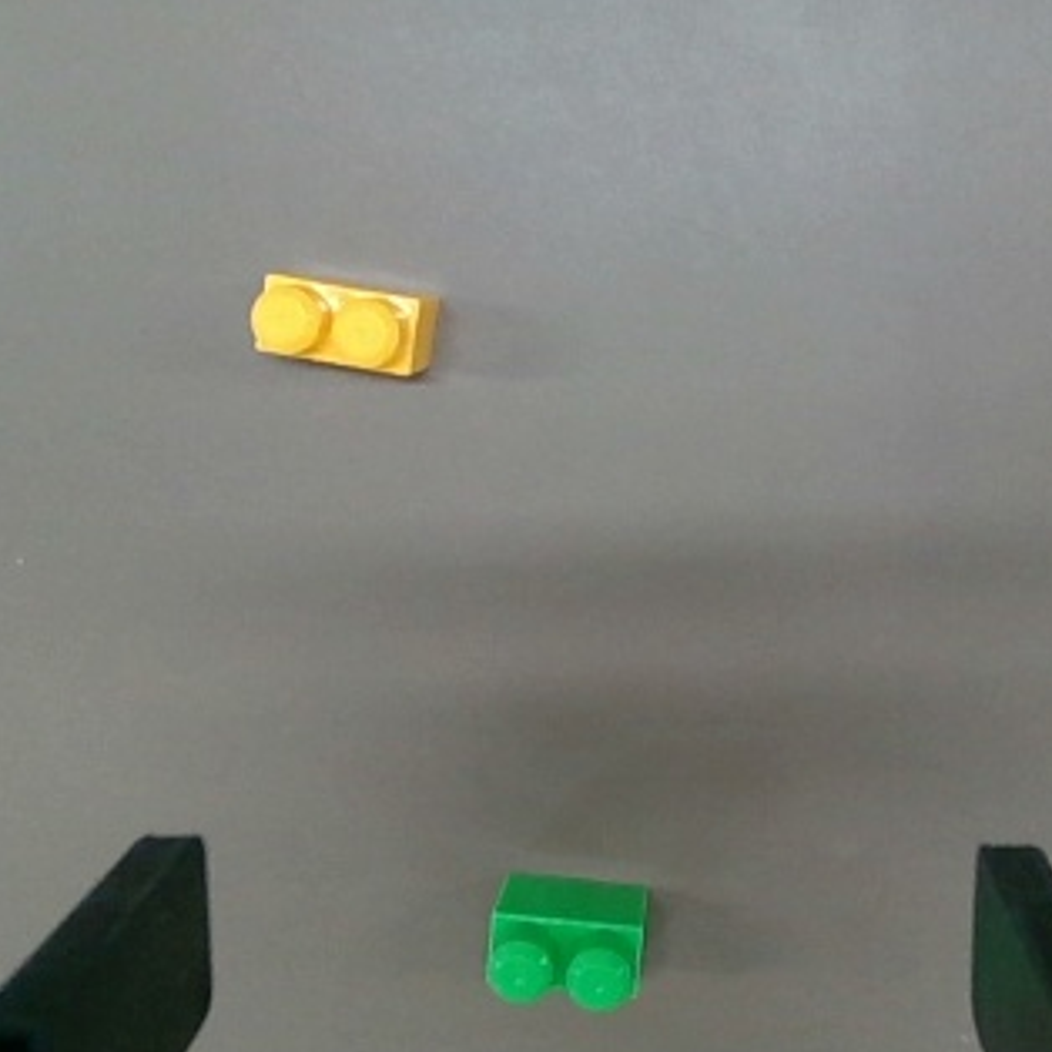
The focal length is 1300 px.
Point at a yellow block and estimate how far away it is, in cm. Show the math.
Position in the image: (360, 330)
Endpoints: (252, 311), (434, 339)
Span in pixels = √((434 − 252)² + (339 − 311)²) = 184 px
Real span ≈ 7.1 cm
Depth = focal length × real span ÷ span in pixels = 1300 × 7.1 ÷ 184 = 50.2 cm
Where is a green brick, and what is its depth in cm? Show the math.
Position in the image: (561, 933)
Endpoints: (490, 932), (642, 951)
Span in pixels = √((642 − 490)² + (951 − 932)²) = 153 px
Real span ≈ 6.3 cm
Depth = focal length × real span ÷ span in pixels = 1300 × 6.3 ÷ 153 = 53.5 cm
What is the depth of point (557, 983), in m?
0.525
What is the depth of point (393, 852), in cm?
56.7
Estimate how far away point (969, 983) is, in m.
0.568
